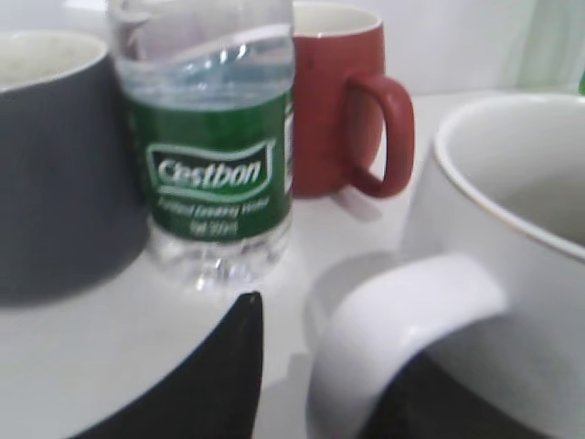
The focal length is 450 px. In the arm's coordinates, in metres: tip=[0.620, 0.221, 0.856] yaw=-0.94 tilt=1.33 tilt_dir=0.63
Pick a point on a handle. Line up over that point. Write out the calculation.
Handle: pixel (393, 339)
Where the gripper would land: (300, 409)
Offset right in the image ~ 0.016 m
Offset up in the image ~ -0.026 m, after correcting for the viewing angle (in raw pixels, the point is above the landing spot)
Image right, in the arm's axes = (cos(yaw), sin(yaw)) = (cos(-0.94), sin(-0.94)) = (0.590, -0.808)
Image up, in the arm's axes = (-sin(yaw), cos(yaw)) = (0.808, 0.590)
Move = offset right * image right + offset up * image up = 0.016 * (0.590, -0.808) + (-0.026) * (0.808, 0.590) = (-0.012, -0.028) m
Goal = tip + move = (0.620, 0.221) + (-0.012, -0.028) = (0.608, 0.193) m
Distance to move = sqrt((-0.012)**2 + (-0.028)**2) = 0.030 m
Lined up already (within 0.02 m)? 0.030 >= 0.02, so no
